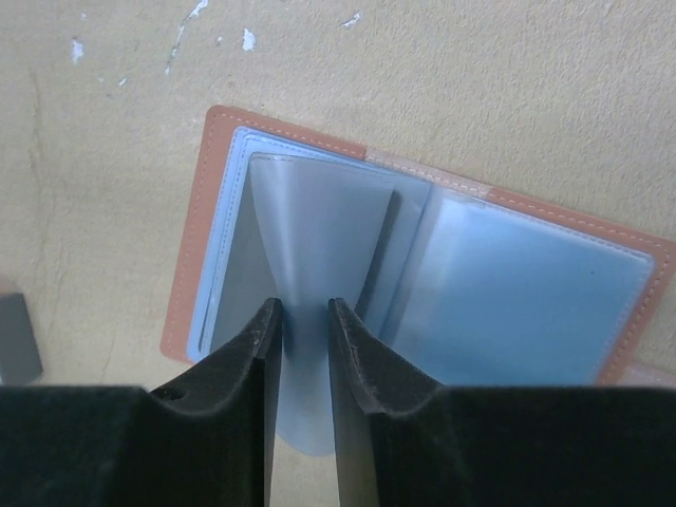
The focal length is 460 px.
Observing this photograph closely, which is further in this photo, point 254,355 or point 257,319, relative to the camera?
point 257,319

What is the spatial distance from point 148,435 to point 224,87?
150 millimetres

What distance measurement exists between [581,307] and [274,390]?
104mm

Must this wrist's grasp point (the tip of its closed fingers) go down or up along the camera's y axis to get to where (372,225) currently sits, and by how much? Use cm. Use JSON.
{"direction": "up", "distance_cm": 2.7}

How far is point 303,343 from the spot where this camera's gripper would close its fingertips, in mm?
16

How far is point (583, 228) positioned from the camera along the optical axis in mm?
153

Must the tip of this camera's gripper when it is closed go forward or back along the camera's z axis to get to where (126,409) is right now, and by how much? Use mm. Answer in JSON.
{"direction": "back", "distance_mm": 115}

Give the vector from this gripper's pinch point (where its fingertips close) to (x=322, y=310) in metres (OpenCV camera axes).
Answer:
(0.006, 0.001, 0.004)

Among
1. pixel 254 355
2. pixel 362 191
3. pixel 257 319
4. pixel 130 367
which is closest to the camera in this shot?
pixel 254 355

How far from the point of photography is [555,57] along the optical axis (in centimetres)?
14.4

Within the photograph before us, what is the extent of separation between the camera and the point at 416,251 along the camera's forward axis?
0.524 feet

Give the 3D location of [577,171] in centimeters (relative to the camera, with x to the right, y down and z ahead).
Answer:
(7.6, -2.6, 15.0)

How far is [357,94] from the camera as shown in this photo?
0.157m

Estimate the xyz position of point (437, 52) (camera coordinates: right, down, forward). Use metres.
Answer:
(0.032, -0.065, 0.150)

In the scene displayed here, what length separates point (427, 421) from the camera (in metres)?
0.042

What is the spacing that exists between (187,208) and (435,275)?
0.098m

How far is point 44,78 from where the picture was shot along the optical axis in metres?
0.177

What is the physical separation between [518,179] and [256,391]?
0.113m

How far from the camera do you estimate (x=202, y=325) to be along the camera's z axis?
0.612 feet

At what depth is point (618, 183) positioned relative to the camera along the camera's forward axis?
0.149m

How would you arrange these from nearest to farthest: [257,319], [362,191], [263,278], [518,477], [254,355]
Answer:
[518,477]
[254,355]
[257,319]
[362,191]
[263,278]

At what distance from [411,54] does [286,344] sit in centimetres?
10.5

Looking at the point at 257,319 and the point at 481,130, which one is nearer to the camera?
the point at 257,319

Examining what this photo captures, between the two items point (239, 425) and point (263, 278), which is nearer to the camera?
point (239, 425)

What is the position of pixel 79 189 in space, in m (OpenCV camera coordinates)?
(-0.108, -0.027, 0.185)

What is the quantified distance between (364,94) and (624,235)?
95 millimetres

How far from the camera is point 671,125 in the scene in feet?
0.468
